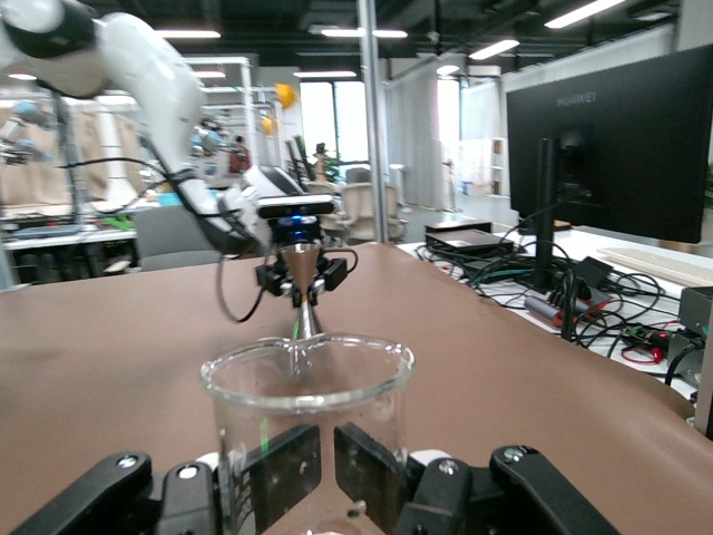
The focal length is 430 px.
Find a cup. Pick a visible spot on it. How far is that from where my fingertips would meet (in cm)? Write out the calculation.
Where the fingertips would meet: pixel (330, 426), depth ≈ 16.4 cm
Cup: pixel (310, 409), depth ≈ 9.6 cm
Forward = object depth − fingertip depth = 9.6 − 16.4 = -6.8 cm
Right of the fingertips ≈ 0.0 cm
Down from the fingertips ≈ -2.9 cm
Total distance = √(forward² + right² + down²) = √((-6.8)² + 0.0² + (-2.9)²) = 7.4 cm
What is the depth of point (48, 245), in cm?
221.2
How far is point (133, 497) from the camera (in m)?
0.099
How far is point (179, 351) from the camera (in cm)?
75.8
